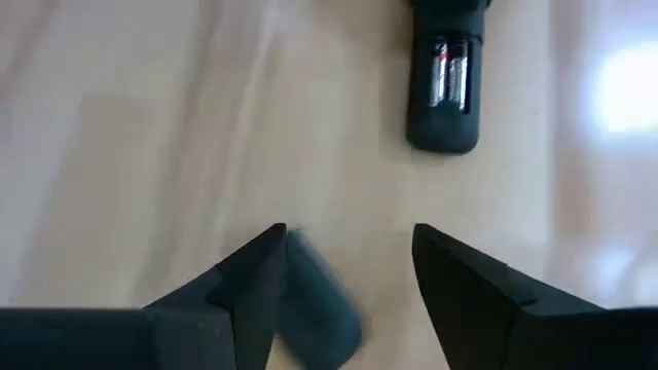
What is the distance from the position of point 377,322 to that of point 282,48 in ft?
0.56

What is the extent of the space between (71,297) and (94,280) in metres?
0.01

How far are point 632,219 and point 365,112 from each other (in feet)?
0.60

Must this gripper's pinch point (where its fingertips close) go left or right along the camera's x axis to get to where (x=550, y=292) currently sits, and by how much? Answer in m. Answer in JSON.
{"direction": "right", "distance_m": 0.033}

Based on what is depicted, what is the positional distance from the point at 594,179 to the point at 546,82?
70mm

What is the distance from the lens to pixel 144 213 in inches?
7.08

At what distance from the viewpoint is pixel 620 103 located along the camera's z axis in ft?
0.74

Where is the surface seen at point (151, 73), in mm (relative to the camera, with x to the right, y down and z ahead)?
(-103, -66, 196)

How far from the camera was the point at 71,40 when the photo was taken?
0.638 ft

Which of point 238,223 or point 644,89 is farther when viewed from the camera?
point 644,89

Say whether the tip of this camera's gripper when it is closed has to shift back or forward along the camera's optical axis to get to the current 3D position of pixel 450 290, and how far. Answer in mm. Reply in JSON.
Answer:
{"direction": "back", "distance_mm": 27}

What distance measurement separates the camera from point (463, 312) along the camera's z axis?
76mm

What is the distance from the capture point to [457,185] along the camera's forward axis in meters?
0.20

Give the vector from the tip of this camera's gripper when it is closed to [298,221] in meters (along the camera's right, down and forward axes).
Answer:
(-0.026, 0.001, 0.079)

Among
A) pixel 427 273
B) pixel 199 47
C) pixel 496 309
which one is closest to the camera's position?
pixel 496 309

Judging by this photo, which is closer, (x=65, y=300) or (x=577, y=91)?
(x=65, y=300)

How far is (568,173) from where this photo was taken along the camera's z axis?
0.694 feet

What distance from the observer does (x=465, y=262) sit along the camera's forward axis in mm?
77

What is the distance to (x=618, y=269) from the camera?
0.20 metres

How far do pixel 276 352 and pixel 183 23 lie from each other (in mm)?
199

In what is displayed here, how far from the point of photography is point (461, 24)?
19.4 centimetres

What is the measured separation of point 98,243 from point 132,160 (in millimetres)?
47

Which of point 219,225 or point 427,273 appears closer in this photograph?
point 427,273

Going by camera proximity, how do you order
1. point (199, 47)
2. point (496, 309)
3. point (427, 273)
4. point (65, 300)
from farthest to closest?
1. point (199, 47)
2. point (65, 300)
3. point (427, 273)
4. point (496, 309)

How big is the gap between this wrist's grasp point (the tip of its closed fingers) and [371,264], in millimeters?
84

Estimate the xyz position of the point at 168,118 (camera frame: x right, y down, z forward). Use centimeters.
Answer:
(-9.1, -3.9, 19.1)

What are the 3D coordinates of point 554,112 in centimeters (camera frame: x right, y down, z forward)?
(15.1, -4.9, 21.9)
